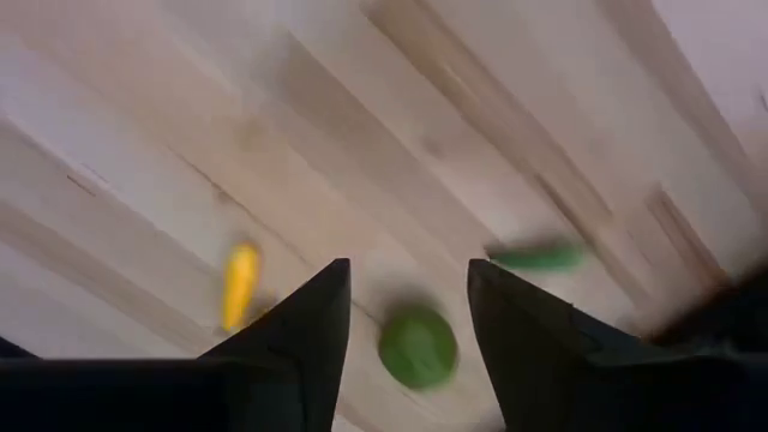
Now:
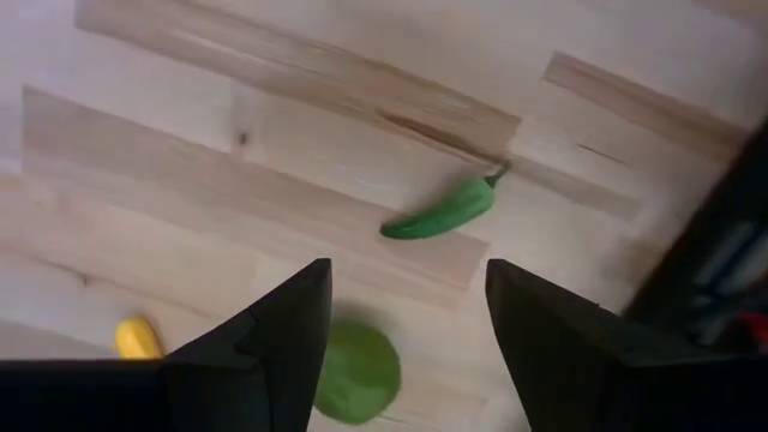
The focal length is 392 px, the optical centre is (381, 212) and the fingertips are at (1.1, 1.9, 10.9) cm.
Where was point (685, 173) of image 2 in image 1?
[682, 288]
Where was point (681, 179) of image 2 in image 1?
[677, 290]
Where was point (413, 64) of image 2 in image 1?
[577, 155]
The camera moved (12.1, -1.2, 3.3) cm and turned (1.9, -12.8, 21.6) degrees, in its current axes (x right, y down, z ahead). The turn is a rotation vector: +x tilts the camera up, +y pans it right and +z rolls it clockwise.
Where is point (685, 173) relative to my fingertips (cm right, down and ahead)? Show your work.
In image 1: (682, 288)
Lens distortion: small
With the camera's turn undone = (682, 288) rotated by (-1.9, 12.8, -21.6) degrees = (865, 157)
Disparity in x = 865 − 685 = 180 px
Pixels from centre = 865 − 381 = 484 px
Depth = (focal length × move right − pixels from centre × move ahead) / disparity = (392 × 12.1 − 484 × 3.3) / 180 = (4743.2 − 1597.2) / 180 = 3146 / 180 = 17.5 cm
Right of the camera ≈ 13.8 cm
Down from the camera ≈ -1.8 cm
Offset = (right, down, depth) − fingertips = (13.8, -1.8, 17.5) − (1.1, 1.9, 10.9) = (12.7, -3.7, 6.6) cm
Between the fingers? no
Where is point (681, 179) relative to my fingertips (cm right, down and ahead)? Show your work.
In image 1: (677, 290)
Lens distortion: small
With the camera's turn undone = (677, 290) rotated by (-1.9, 12.8, -21.6) degrees = (859, 162)
Disparity in x = 859 − 681 = 178 px
Pixels from centre = 859 − 381 = 478 px
Depth = (focal length × move right − pixels from centre × move ahead) / disparity = (392 × 12.1 − 478 × 3.3) / 178 = (4743.2 − 1577.4) / 178 = 3165.8 / 178 = 17.8 cm
Right of the camera ≈ 13.8 cm
Down from the camera ≈ -1.5 cm
Offset = (right, down, depth) − fingertips = (13.8, -1.5, 17.8) − (1.1, 1.9, 10.9) = (12.7, -3.4, 6.9) cm
Between the fingers? no
